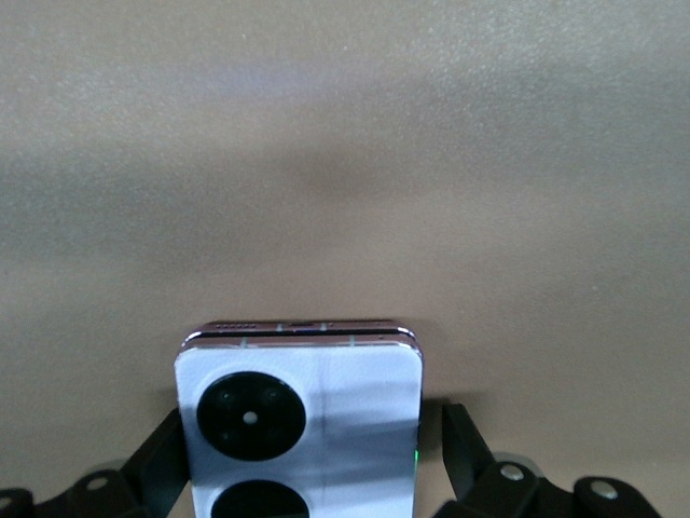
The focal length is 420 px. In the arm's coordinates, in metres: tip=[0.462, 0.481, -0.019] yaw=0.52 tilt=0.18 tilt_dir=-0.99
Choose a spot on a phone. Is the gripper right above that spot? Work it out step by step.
Phone: pixel (300, 410)
Where the gripper would land: (320, 412)
Offset right in the picture ≈ -0.003 m
Offset up in the picture ≈ 0.027 m
Picture right, in the arm's axes = (cos(yaw), sin(yaw)) = (cos(0.52), sin(0.52)) = (0.868, 0.497)
Picture up, in the arm's axes = (-sin(yaw), cos(yaw)) = (-0.497, 0.868)
Move = offset right × picture right + offset up × picture up = -0.003 × (0.868, 0.497) + 0.027 × (-0.497, 0.868) = (-0.016, 0.022) m
Goal = tip + move = (0.462, 0.481) + (-0.016, 0.022) = (0.446, 0.503) m
Distance to move = √((-0.016)² + 0.022²) = 0.027 m
Lined up (within 0.02 m)? 0.027 ≥ 0.02, so no
